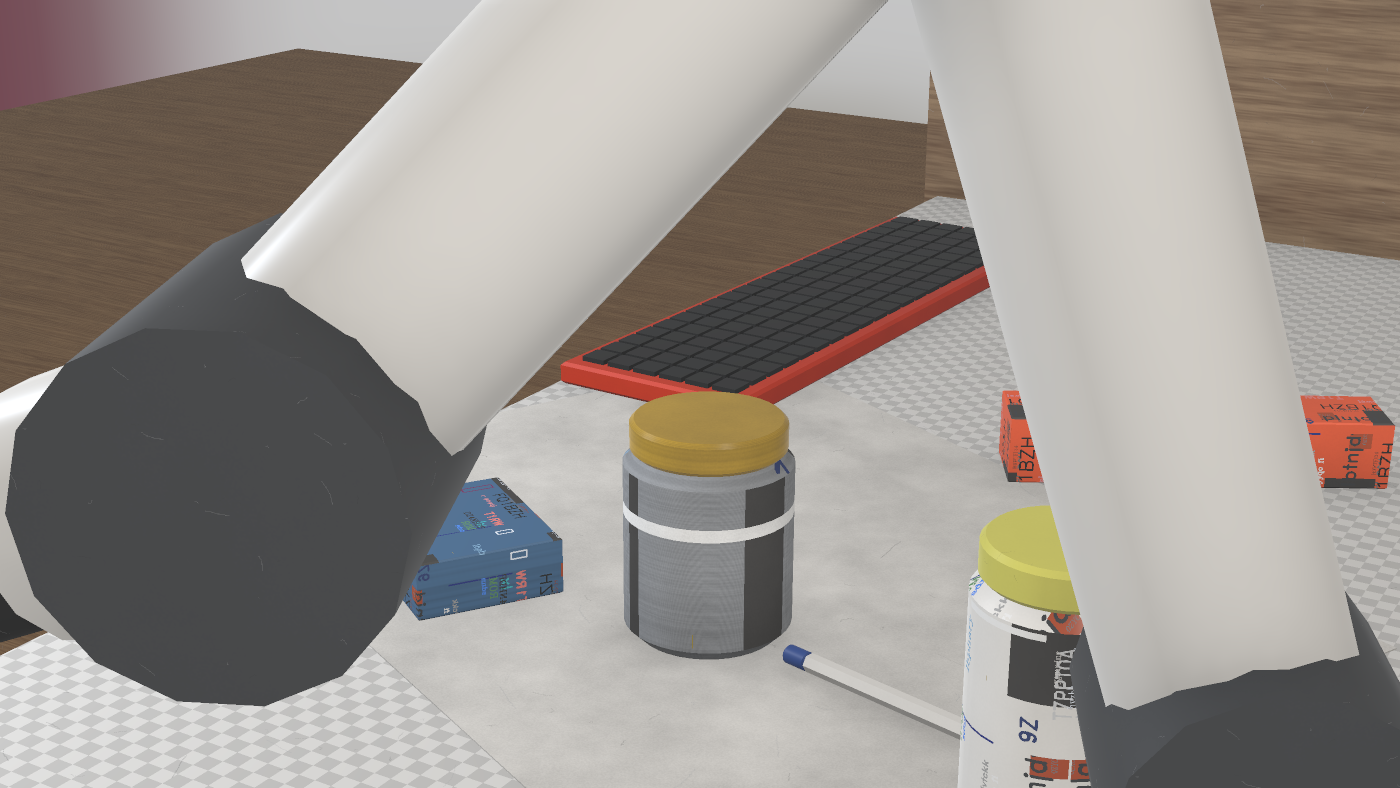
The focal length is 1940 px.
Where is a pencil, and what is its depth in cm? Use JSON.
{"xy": [874, 690], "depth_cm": 81.2}
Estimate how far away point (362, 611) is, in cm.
44.3
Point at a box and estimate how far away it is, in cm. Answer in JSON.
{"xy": [487, 555], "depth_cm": 89.0}
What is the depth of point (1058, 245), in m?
0.483
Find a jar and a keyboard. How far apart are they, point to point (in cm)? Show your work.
Jar: at (708, 524), depth: about 82.3 cm
Keyboard: at (795, 317), depth: about 126.7 cm
Offset in the image plane: about 12.0 cm
Depth offset = 126.7 - 82.3 = 44.4 cm
Distance = sqrt(offset in the image plane^2 + depth offset^2) = sqrt(12.0^2 + 44.4^2) = 46.0 cm
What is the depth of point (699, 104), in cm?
45.1
